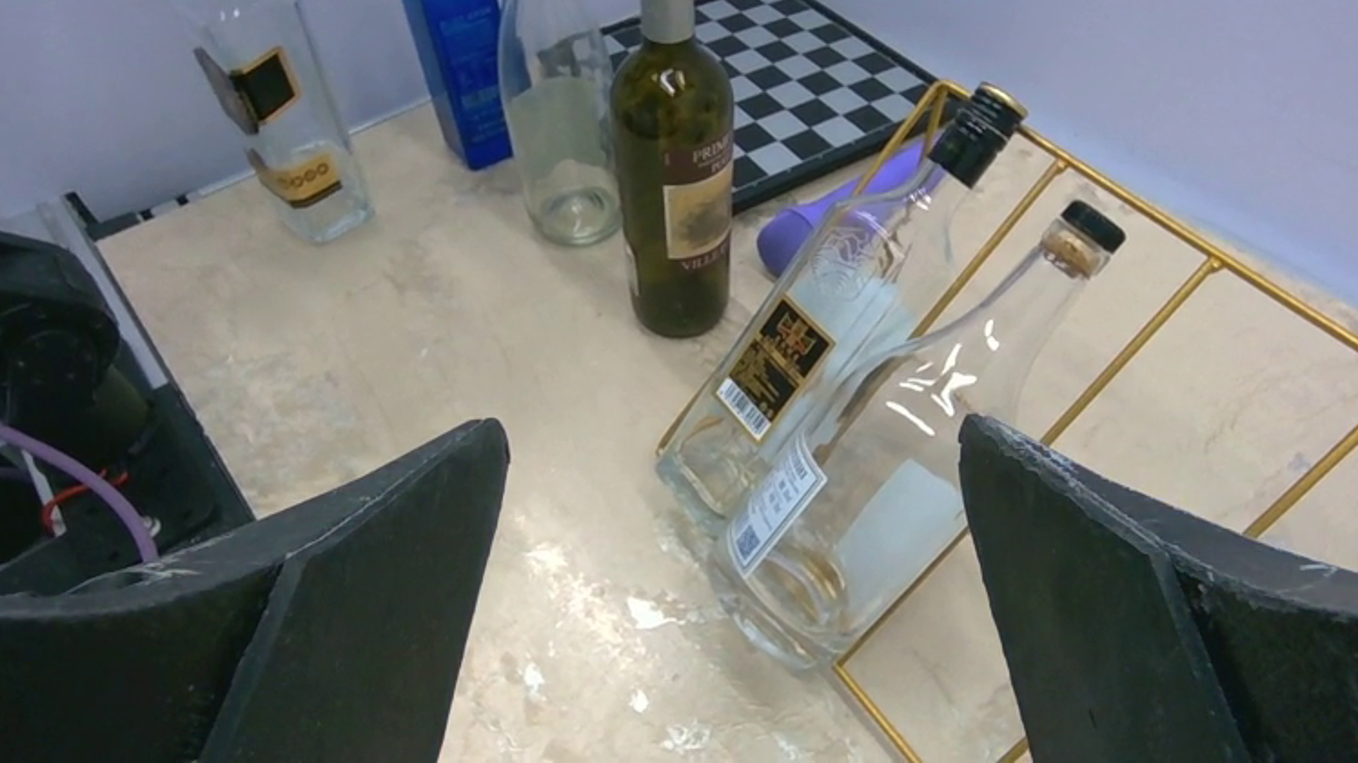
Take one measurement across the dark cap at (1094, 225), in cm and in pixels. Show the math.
Real size ≈ 2.7 cm
Edges: (1068, 207), (1120, 243)
Apparent size = √((1120 − 1068)² + (243 − 207)²) = 63 px
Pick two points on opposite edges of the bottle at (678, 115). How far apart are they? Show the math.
Real size ≈ 6.8 cm
Edges: (614, 115), (732, 115)
Apparent size = 732 − 614 = 118 px
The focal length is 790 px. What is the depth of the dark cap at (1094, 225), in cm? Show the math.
Depth = focal length × real size ÷ apparent size = 790 × 2.7 ÷ 63 = 33.9 cm
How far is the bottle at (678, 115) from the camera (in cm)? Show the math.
Depth = focal length × real size ÷ apparent size = 790 × 6.8 ÷ 118 = 45.5 cm
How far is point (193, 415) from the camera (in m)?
0.525
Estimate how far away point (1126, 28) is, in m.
0.665
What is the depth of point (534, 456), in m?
0.513
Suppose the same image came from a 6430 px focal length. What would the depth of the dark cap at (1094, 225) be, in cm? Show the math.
Depth = focal length × real size ÷ apparent size = 6430 × 2.7 ÷ 63 = 275.6 cm
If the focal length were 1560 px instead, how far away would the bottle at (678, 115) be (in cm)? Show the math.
Depth = focal length × real size ÷ apparent size = 1560 × 6.8 ÷ 118 = 89.9 cm
